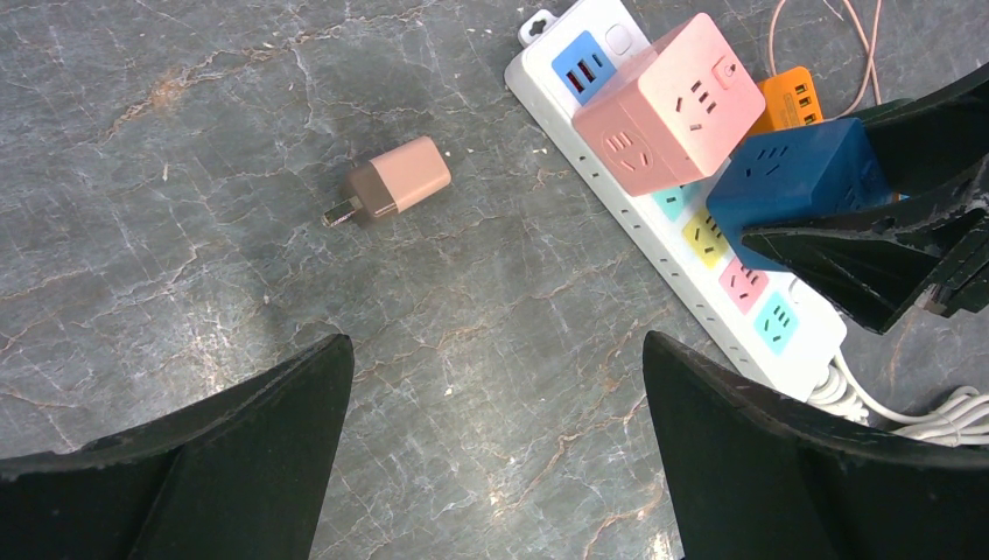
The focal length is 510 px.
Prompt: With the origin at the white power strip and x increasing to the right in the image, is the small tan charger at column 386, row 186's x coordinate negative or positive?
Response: negative

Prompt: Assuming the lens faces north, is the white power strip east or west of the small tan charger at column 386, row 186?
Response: east

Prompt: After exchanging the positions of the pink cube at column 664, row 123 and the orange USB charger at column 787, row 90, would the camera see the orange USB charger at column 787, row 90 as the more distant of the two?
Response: no

